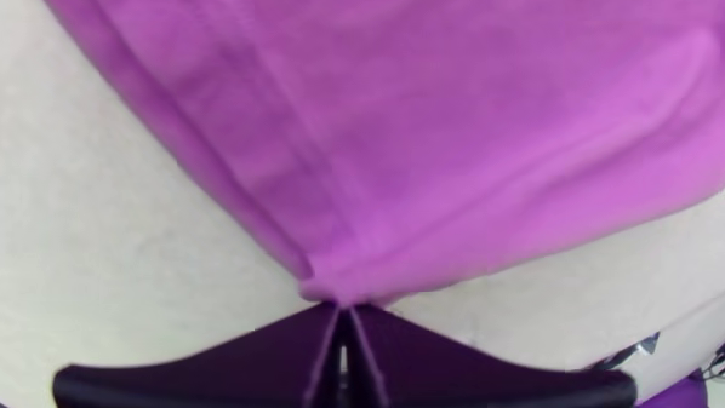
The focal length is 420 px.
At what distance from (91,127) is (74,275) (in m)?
0.06

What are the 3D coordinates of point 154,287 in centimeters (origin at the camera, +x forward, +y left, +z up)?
(12.4, 6.8, -2.8)

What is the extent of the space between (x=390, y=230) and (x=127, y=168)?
0.07m

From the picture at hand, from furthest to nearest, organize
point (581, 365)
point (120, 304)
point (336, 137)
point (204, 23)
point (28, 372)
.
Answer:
point (581, 365)
point (28, 372)
point (120, 304)
point (336, 137)
point (204, 23)

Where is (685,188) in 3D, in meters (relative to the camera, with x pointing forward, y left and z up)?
(0.127, -0.126, 0.006)

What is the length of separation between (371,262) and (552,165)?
0.196 feet

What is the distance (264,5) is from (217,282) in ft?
0.28

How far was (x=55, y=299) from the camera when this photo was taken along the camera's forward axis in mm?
122

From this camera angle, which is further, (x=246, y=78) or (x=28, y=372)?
(x=28, y=372)

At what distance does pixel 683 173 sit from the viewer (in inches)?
4.82

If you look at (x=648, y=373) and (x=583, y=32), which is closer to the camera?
(x=583, y=32)

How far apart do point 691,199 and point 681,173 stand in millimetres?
24

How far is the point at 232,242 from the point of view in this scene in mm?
115

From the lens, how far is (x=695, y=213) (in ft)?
0.49

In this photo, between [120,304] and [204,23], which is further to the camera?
[120,304]

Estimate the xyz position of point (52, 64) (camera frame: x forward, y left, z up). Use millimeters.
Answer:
(71, 69, 31)

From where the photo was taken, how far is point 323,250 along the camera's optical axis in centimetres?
11.9

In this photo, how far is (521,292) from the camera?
6.21 inches

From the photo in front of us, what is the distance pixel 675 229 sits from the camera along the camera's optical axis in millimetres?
153

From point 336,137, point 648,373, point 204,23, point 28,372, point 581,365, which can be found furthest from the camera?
point 648,373

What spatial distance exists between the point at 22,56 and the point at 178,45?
4.1cm

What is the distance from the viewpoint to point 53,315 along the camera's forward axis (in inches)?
5.03

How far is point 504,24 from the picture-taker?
0.08 metres
